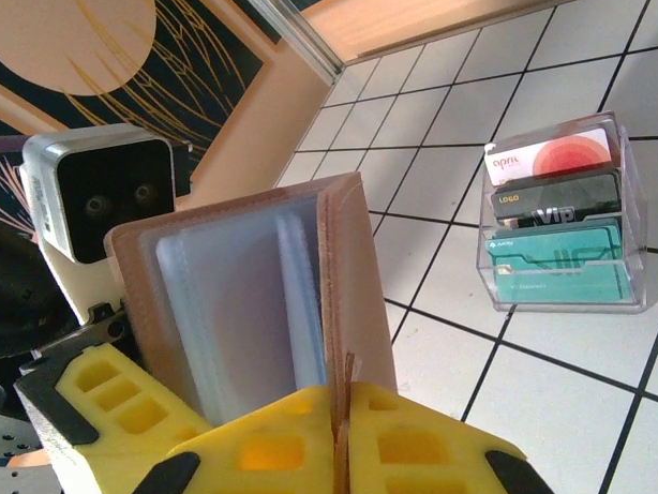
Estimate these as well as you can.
### In three-dimensional space, how far apart are pixel (47, 164) and pixel (71, 84)?
Close to 24.6 inches.

### From this vantage point, how far off is pixel (222, 451)?
2.5 inches or so.

### Ranking pixel (368, 70) and pixel (31, 25) by distance from the camera, which comes out farther?
Pixel (368, 70), I'd say.

### Please report the distance between the lens and pixel (71, 84).
25.1 inches or so.

### What is the depth value of pixel (47, 164)?
Approximately 5.4 inches.

### Estimate the distance that separates pixel (368, 70) and pixel (226, 111).
My estimate is 10.5 inches.

